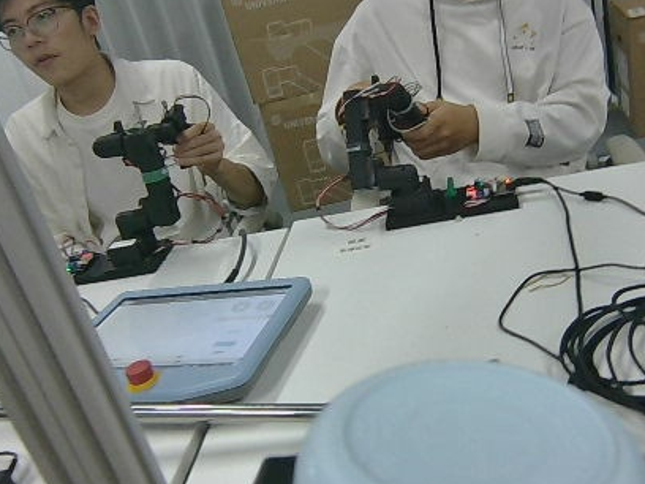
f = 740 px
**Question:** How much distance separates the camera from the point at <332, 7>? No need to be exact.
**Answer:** 272 cm

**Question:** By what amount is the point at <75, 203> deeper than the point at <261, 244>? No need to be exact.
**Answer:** 29 cm

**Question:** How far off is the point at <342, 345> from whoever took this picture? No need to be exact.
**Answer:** 85 cm

